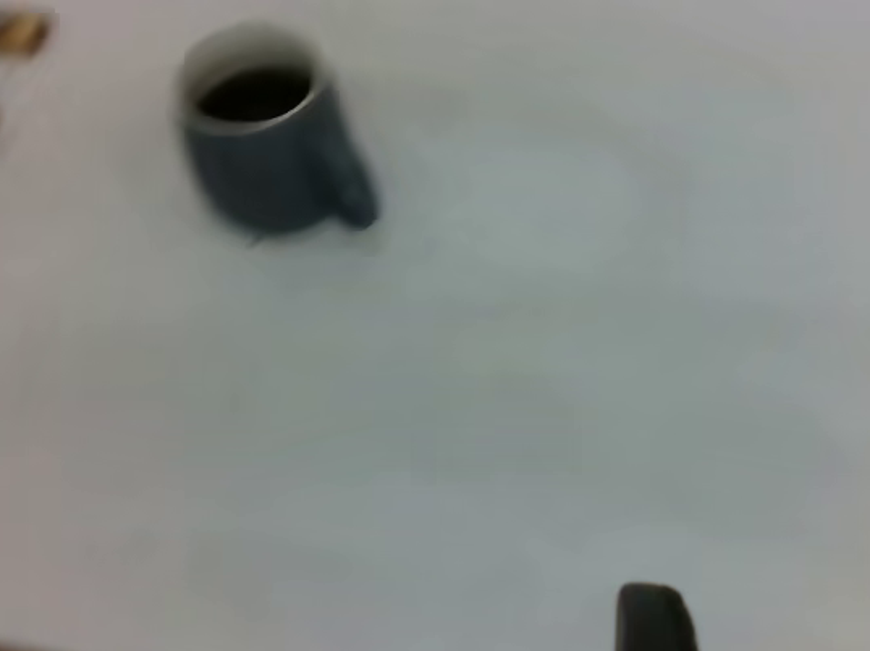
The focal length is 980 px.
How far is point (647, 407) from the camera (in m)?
0.53
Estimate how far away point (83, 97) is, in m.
0.64
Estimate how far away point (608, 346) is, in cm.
55.1
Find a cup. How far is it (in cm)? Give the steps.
Position in the image: (277, 163)
Endpoints: (193, 166), (340, 111)
Apparent span = √((340 - 193)² + (166 - 111)²) = 157 px
Actual span ≈ 9.1 cm
Depth = focal length × actual span / apparent span = 980 × 9.1 / 157 = 56.8 cm
